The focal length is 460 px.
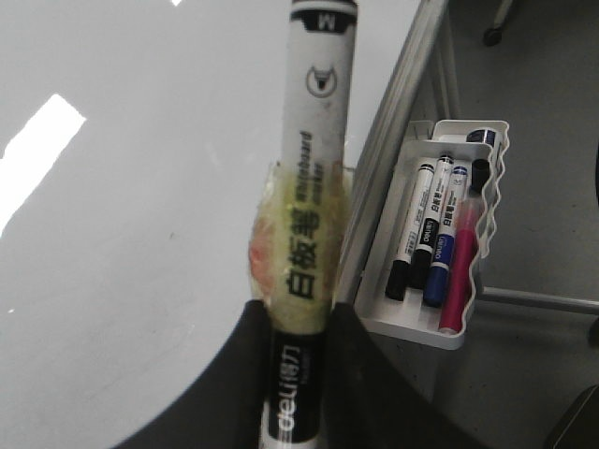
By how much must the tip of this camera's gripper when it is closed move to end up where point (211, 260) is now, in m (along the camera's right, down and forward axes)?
(-0.040, -0.008, 0.098)

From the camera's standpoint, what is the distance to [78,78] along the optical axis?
224mm

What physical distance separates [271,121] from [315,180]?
0.530 ft

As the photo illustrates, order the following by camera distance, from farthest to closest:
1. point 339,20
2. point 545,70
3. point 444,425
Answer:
point 545,70 → point 339,20 → point 444,425

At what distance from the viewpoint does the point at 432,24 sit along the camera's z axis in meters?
0.325

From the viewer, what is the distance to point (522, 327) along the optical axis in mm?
1032

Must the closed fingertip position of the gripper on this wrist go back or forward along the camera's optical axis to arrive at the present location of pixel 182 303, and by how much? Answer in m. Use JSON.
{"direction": "forward", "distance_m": 0.086}

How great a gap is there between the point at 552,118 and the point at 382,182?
1.355 meters

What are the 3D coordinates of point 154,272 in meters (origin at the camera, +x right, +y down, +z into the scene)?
(-0.064, 0.029, 0.203)

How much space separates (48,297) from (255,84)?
0.495 ft

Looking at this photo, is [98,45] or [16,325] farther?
[98,45]

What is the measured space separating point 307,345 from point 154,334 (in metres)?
0.106

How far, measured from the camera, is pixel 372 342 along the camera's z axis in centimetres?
9.4

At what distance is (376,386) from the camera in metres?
0.078

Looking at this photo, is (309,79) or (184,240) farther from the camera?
(184,240)

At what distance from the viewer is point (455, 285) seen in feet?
1.210

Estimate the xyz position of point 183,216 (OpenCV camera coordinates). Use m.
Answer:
(-0.055, 0.005, 0.218)

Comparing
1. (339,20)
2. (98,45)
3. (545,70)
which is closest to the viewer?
(339,20)

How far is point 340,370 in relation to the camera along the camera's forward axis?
89 millimetres

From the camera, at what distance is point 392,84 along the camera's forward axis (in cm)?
29.7

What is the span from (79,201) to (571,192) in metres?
1.298

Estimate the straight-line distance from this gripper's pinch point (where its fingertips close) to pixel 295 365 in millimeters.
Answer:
8

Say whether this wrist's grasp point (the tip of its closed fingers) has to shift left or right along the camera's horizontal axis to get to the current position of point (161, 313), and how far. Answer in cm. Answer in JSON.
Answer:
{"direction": "left", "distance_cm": 5.9}

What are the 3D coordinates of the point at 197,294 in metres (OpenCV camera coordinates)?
(-0.045, 0.039, 0.206)

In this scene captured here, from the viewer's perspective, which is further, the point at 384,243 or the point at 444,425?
the point at 384,243

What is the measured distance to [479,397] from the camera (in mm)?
984

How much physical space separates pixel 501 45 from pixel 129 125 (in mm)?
1732
